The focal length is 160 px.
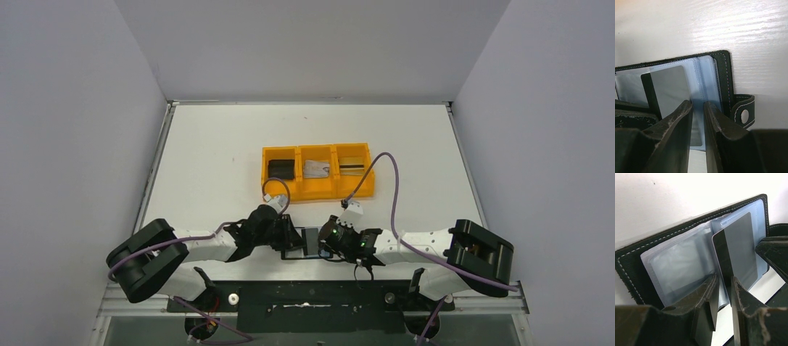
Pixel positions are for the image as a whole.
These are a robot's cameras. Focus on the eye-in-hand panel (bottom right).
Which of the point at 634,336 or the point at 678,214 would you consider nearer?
the point at 634,336

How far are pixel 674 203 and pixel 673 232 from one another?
0.77 inches

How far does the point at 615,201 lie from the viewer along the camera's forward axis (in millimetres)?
95

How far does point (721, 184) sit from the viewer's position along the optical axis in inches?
5.18

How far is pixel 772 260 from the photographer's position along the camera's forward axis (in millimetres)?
152

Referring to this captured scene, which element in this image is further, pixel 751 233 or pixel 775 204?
pixel 775 204

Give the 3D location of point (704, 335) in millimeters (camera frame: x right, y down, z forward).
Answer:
(1, 39, 80)

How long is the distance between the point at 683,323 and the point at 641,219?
0.078 metres

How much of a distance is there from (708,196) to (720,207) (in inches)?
0.63

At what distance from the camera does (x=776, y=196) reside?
0.182 meters

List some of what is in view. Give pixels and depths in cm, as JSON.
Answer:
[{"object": "grey card", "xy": [740, 248], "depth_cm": 15.2}]

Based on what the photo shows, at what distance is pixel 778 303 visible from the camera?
274mm

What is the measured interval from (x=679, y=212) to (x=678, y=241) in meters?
0.021

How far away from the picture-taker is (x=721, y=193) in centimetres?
13.4

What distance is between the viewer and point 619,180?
94 millimetres

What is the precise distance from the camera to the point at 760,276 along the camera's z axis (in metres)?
0.191

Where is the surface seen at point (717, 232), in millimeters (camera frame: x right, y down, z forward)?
(13, -22, 129)

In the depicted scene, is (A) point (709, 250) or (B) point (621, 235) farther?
(A) point (709, 250)
